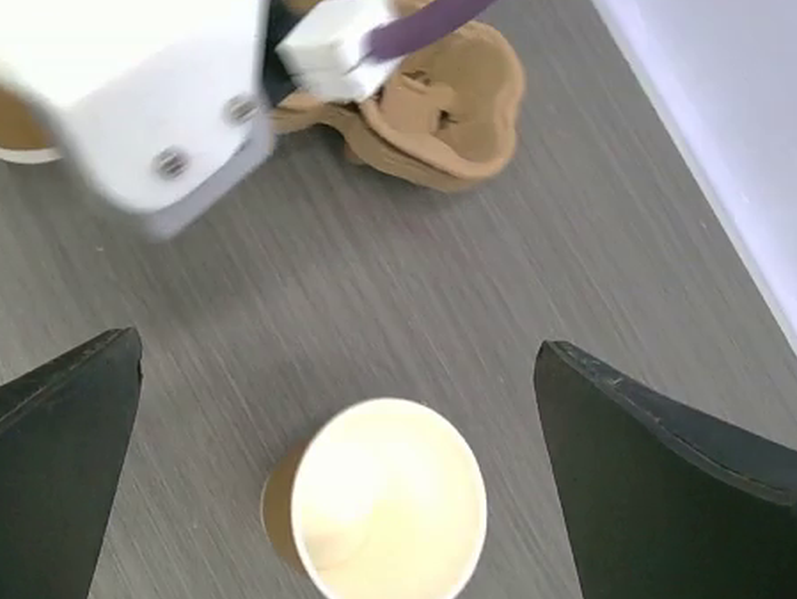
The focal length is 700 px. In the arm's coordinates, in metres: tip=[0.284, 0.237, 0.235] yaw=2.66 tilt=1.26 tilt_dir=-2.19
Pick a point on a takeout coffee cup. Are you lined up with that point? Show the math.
Takeout coffee cup: pixel (373, 507)
Going straight down, the gripper lands at: (158, 452)
Gap right in the picture ≈ 0.113 m
Gap up in the picture ≈ -0.023 m
Picture right, in the arm's axes = (cos(yaw), sin(yaw)) = (cos(2.66), sin(2.66)) = (-0.886, 0.463)
Picture up, in the arm's axes = (-sin(yaw), cos(yaw)) = (-0.463, -0.886)
Move = gap right * picture right + gap up * picture up = 0.113 * (-0.886, 0.463) + (-0.023) * (-0.463, -0.886) = (-0.089, 0.073) m
New position = tip + move = (0.284, 0.237) + (-0.089, 0.073) = (0.195, 0.310) m
Distance to move = sqrt((-0.089)^2 + 0.073^2) = 0.115 m
Lined up (within 0.02 m)? 0.115 >= 0.02, so no
